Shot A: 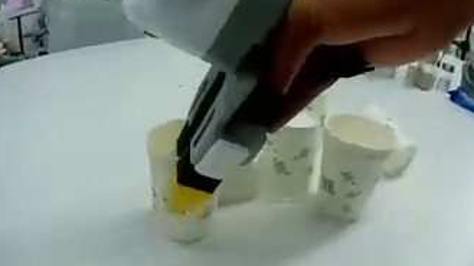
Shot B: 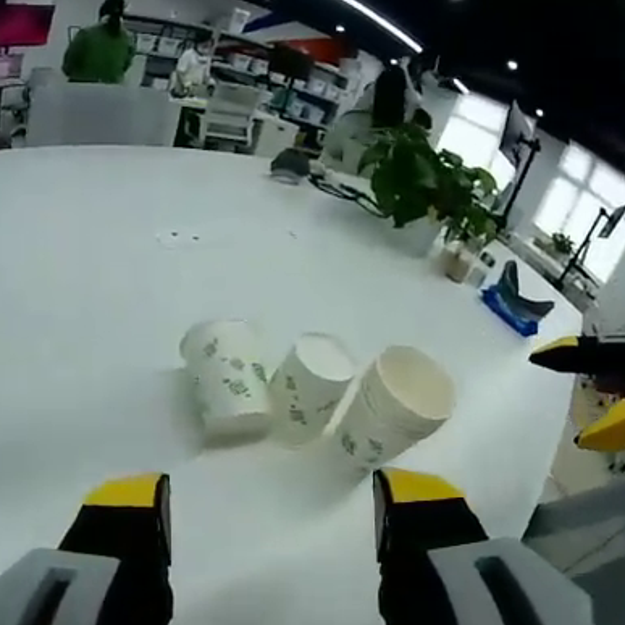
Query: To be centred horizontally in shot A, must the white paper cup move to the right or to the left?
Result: left
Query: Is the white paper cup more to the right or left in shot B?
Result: left
